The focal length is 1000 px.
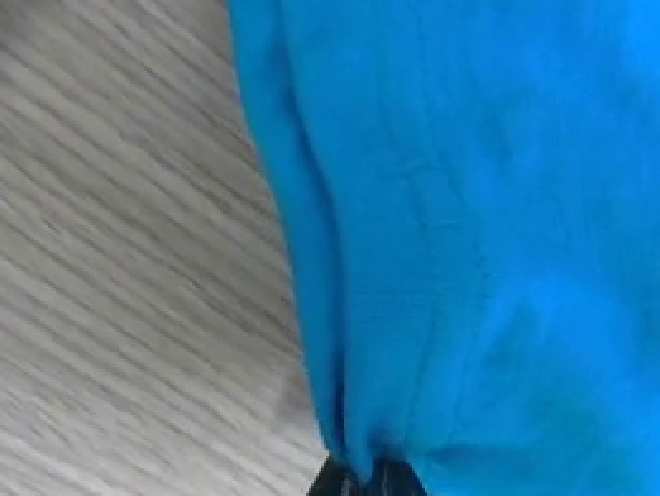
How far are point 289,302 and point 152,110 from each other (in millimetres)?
37

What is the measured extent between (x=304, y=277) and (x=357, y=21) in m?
0.039

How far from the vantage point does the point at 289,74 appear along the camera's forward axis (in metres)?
0.150

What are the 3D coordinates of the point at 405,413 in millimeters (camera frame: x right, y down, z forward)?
(13, 27, 161)

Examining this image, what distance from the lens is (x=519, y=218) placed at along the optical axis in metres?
0.160

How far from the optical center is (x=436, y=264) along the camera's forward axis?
0.159 metres

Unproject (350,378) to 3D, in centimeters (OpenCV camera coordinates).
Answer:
(0.3, 2.1, 15.9)

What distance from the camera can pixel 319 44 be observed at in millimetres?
149

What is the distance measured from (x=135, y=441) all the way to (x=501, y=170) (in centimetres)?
7.4

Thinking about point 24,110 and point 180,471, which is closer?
point 24,110

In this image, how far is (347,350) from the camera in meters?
0.159

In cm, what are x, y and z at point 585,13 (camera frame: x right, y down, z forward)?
(3.9, -3.5, 15.3)

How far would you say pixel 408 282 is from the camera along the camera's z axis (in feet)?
0.520

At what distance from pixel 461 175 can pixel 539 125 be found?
15 millimetres

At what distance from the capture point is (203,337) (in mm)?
161

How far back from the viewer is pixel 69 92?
147 millimetres

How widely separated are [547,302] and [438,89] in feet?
0.130

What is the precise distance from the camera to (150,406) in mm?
163

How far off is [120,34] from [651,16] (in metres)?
0.079
